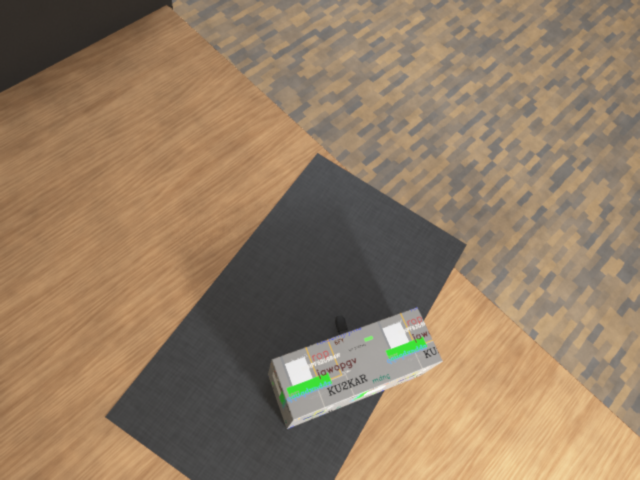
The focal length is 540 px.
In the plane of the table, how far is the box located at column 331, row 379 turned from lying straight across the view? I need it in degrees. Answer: 22 deg.
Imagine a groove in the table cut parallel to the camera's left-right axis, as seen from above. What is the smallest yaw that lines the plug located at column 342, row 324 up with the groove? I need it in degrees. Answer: 76 deg.
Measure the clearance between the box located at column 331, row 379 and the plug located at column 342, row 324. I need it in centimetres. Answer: 0.8 cm.
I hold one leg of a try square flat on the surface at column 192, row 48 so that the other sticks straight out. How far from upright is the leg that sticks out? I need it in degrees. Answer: 0 deg.
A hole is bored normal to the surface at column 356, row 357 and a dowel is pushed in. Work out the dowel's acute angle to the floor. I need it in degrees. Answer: 90 deg.
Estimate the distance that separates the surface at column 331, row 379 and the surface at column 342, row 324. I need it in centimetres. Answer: 12.6 cm.
